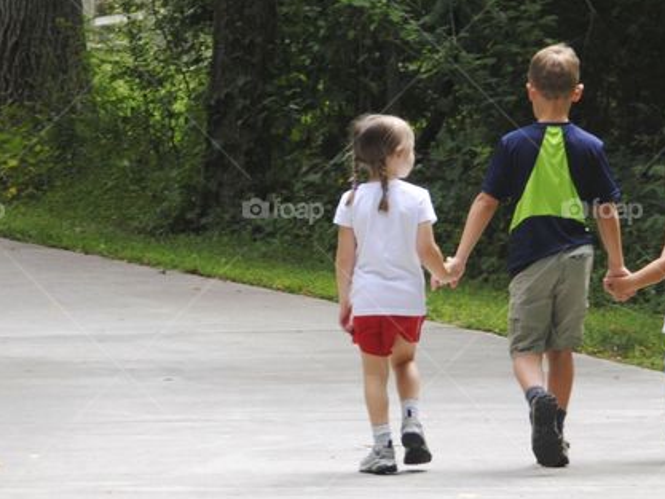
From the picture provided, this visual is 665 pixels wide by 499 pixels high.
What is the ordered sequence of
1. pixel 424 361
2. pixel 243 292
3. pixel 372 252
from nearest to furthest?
pixel 372 252, pixel 424 361, pixel 243 292

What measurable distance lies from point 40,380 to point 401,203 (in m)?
4.25

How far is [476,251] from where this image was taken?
29.2 metres

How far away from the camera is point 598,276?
2832cm

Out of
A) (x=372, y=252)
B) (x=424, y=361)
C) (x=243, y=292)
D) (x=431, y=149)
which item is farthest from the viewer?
(x=431, y=149)

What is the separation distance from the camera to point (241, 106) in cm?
3110

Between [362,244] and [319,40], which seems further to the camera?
[319,40]

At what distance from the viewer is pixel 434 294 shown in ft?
88.3

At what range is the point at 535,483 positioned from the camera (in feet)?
47.7

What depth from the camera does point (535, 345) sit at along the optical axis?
53.1 ft

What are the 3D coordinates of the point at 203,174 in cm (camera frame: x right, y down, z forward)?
(-97, -56, 3147)

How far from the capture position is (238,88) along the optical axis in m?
31.1

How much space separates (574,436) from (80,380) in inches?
127

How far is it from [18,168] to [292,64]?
355cm

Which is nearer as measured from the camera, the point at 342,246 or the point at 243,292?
the point at 342,246

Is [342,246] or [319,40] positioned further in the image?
[319,40]

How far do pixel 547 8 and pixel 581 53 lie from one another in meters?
0.83

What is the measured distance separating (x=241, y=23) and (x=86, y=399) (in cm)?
1281

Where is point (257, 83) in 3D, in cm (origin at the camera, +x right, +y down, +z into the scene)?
(-56, -123, 3113)

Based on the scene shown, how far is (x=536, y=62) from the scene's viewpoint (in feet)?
51.5

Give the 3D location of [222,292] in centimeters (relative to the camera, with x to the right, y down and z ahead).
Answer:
(-67, 26, 2540)

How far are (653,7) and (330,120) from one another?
8.62 ft

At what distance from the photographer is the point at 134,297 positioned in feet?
80.8
